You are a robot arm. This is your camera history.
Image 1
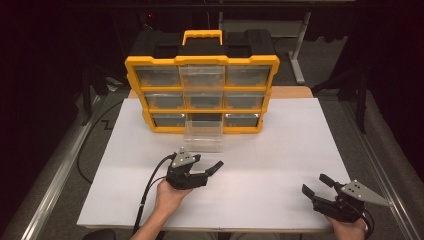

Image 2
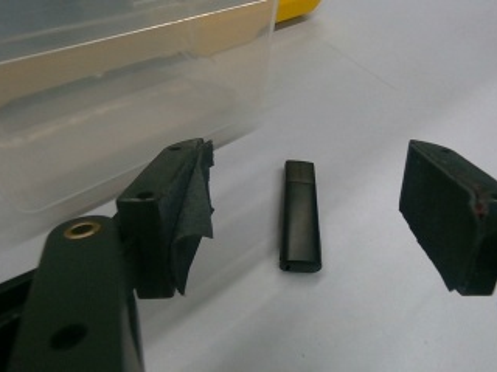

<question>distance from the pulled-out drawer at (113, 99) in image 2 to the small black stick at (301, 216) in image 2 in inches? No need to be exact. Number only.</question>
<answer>5</answer>
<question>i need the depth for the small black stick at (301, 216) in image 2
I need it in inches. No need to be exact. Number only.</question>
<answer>6</answer>
